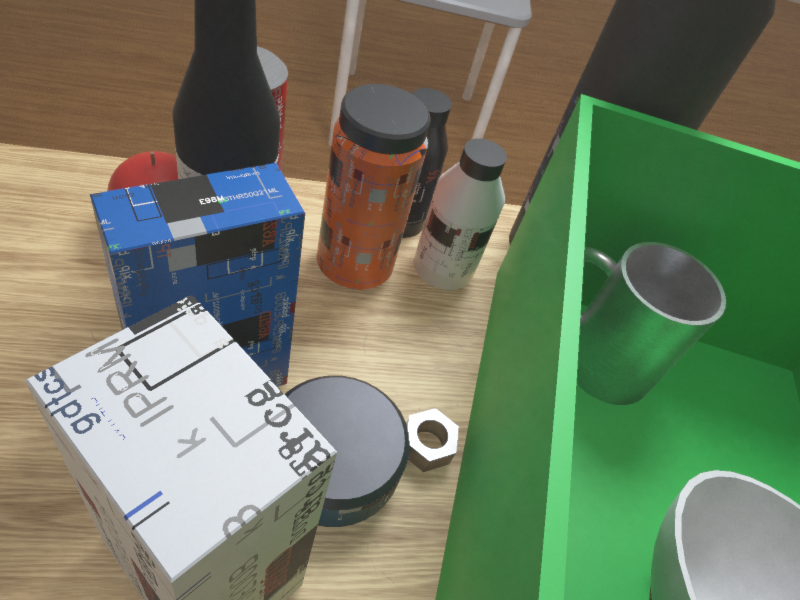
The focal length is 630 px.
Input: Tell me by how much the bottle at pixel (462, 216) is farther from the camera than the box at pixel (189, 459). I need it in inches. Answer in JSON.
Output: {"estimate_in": 9}
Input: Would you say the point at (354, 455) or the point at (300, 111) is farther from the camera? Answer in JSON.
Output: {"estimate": "point at (300, 111)"}
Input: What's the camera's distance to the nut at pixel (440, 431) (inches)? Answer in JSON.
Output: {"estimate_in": 16}
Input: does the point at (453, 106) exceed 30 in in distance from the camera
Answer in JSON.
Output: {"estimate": true}
